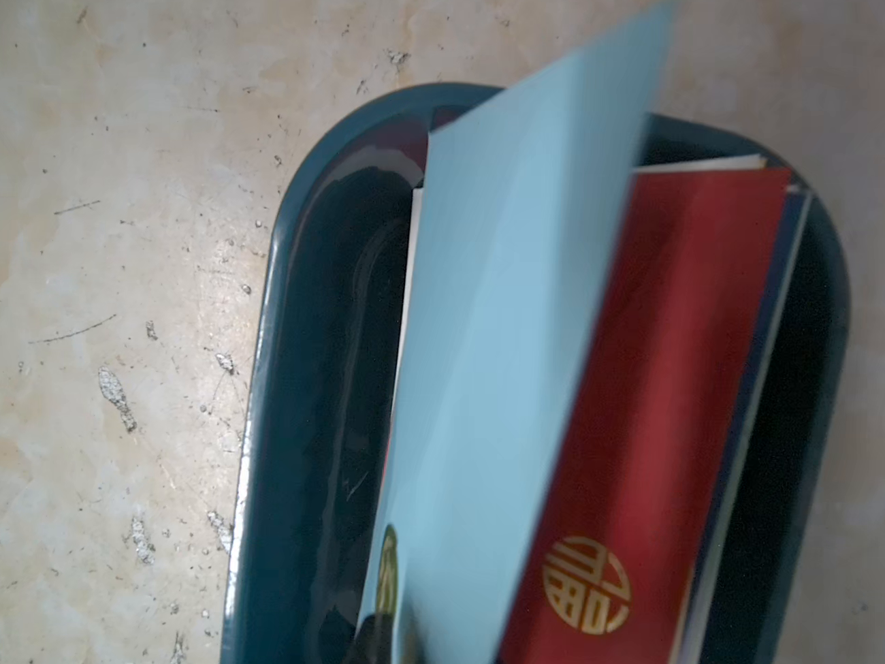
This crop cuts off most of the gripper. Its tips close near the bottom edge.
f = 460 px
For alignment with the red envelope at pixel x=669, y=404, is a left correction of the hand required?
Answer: no
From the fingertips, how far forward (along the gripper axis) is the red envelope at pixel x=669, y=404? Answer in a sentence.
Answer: The approach-axis offset between the TCP and the red envelope at pixel x=669, y=404 is 3.4 centimetres.
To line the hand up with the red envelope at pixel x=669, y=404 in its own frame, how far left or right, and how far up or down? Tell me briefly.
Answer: Move the gripper 6.2 centimetres right and 3.4 centimetres up.
